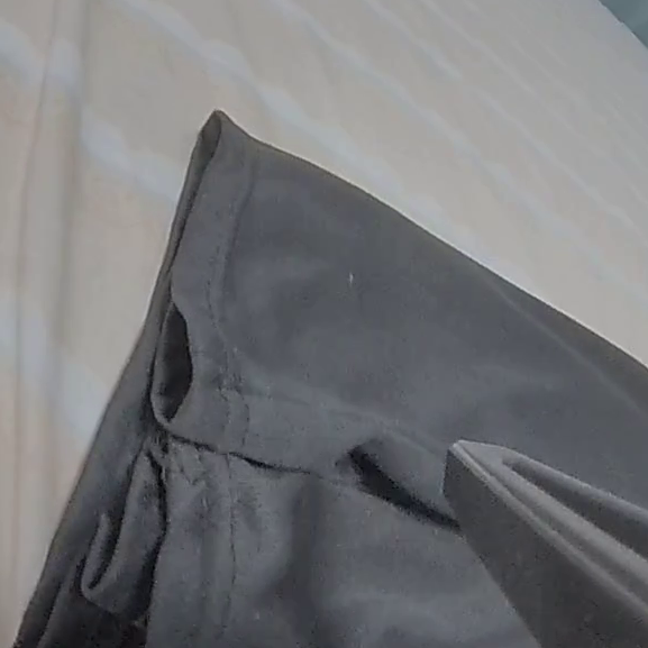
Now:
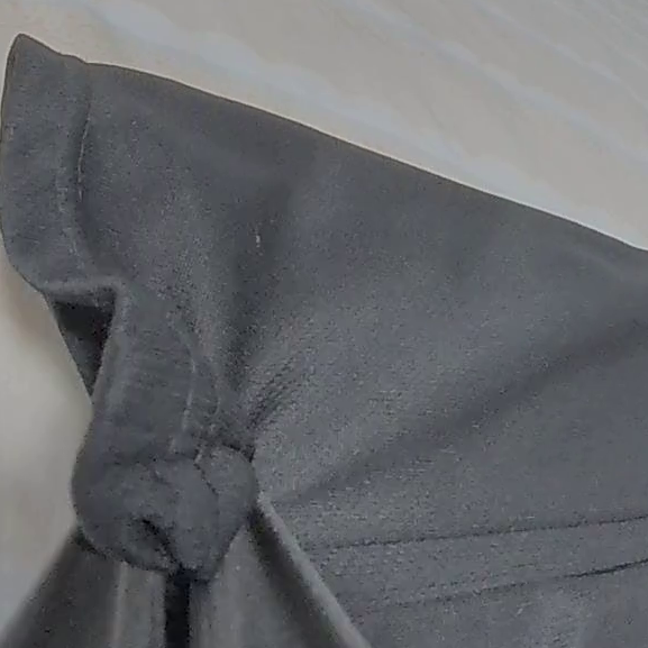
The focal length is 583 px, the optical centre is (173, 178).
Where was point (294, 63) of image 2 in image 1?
[379, 158]
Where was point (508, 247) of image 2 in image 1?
[502, 321]
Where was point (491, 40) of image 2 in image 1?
[530, 171]
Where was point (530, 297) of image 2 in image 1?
[511, 358]
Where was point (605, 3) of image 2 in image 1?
[644, 157]
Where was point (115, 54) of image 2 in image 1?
[263, 124]
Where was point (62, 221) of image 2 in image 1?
[234, 226]
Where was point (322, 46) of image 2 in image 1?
[400, 149]
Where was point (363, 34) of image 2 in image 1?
[431, 146]
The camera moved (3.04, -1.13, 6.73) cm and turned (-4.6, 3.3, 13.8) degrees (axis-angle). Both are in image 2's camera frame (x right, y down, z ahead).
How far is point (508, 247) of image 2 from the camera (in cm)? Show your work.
Same point in image 1: (502, 321)
Lens distortion: too large to triangulate
Estimated depth ≈ 15.3 cm
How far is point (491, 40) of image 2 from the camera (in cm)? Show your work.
Same point in image 1: (530, 171)
Lens distortion: too large to triangulate
Estimated depth ≈ 27.4 cm
